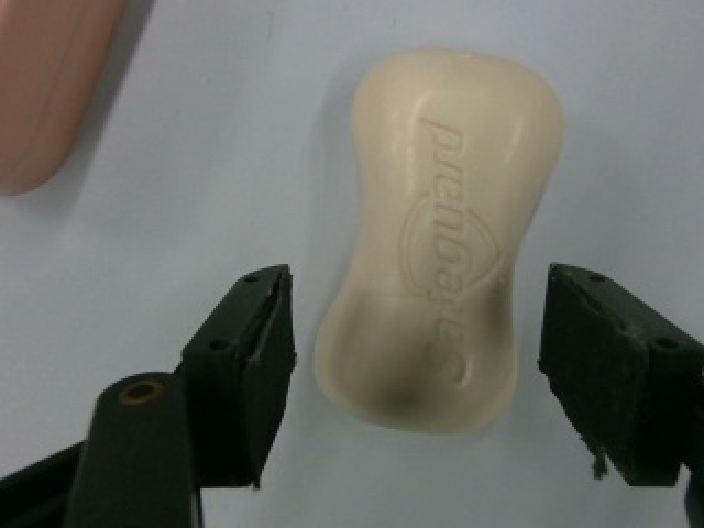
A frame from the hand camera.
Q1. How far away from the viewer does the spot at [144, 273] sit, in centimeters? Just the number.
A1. 14

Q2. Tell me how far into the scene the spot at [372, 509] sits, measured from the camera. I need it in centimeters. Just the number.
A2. 15

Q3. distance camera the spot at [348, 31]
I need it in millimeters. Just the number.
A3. 134

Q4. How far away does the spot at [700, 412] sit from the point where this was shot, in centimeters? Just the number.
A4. 6

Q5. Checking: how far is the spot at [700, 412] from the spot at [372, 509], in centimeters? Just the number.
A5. 11

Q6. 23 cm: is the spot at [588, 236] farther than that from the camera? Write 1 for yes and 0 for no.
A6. 0

